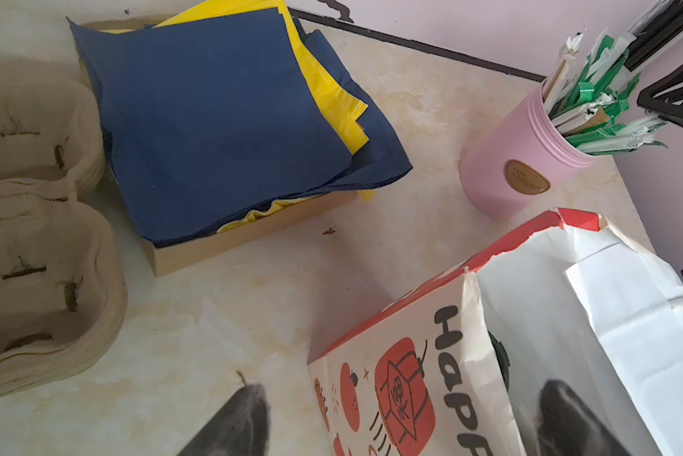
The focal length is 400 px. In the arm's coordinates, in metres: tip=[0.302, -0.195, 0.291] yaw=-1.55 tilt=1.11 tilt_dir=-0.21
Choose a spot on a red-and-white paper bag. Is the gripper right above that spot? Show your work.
Red-and-white paper bag: pixel (627, 310)
Where the gripper would land: (237, 453)
Offset right in the picture ≈ 0.167 m
Offset up in the picture ≈ 0.058 m
Picture right, in the arm's axes = (cos(yaw), sin(yaw)) = (cos(-1.55), sin(-1.55)) = (0.021, -1.000)
Picture up, in the arm's axes = (-sin(yaw), cos(yaw)) = (1.000, 0.021)
Move = offset right × picture right + offset up × picture up = 0.167 × (0.021, -1.000) + 0.058 × (1.000, 0.021) = (0.062, -0.166) m
Goal = tip + move = (0.302, -0.195) + (0.062, -0.166) = (0.364, -0.361) m
Distance to move = √(0.062² + (-0.166)²) = 0.177 m
Lined up (within 0.02 m)? 0.177 ≥ 0.02, so no
